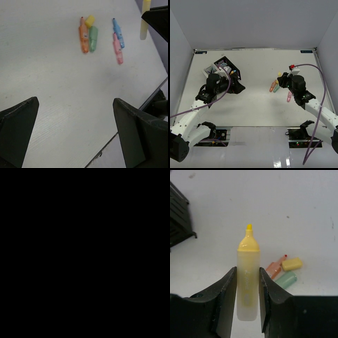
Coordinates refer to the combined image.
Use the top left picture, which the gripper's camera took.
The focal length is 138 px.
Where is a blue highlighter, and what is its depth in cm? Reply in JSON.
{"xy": [118, 28], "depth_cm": 50.2}
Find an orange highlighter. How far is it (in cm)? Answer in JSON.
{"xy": [83, 35], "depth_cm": 40.4}
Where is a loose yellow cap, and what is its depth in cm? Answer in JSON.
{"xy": [90, 21], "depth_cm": 42.5}
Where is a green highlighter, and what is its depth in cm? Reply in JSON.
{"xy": [93, 38], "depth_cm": 42.6}
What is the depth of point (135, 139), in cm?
9.0
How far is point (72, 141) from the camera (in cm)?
34.2
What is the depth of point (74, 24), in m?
0.41
